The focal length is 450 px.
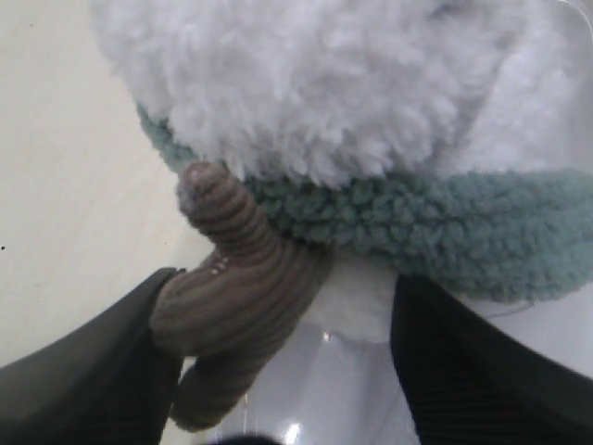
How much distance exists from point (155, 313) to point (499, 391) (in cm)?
6.4

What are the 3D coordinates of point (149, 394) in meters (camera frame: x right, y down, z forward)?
(-0.030, 0.039, 0.094)

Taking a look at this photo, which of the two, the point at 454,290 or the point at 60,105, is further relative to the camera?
the point at 60,105

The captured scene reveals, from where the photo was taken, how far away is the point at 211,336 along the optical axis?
9.5cm

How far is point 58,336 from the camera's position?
0.24m

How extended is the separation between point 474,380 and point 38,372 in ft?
0.22

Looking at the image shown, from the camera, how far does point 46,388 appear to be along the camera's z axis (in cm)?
6.2

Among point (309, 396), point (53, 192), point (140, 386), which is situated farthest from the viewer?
point (53, 192)

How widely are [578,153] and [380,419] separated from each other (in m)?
0.16

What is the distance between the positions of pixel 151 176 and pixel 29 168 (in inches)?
2.89

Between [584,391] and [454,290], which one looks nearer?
[584,391]

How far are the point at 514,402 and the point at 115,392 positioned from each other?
0.199 feet

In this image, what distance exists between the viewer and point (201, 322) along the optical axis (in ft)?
0.31

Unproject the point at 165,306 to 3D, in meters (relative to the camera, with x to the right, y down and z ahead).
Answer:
(-0.027, 0.022, 0.096)

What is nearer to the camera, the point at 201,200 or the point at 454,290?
the point at 201,200

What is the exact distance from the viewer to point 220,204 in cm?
8.5

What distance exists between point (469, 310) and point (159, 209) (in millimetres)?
192

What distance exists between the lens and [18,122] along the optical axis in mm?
276

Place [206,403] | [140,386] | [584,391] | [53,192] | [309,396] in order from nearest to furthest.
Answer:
[584,391] < [140,386] < [206,403] < [309,396] < [53,192]

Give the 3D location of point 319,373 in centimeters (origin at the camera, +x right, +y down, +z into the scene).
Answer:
(1.1, 8.0, 21.5)

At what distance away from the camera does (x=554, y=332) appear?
0.671 feet

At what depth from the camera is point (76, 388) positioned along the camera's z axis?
6.2 cm

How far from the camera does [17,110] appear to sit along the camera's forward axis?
279mm
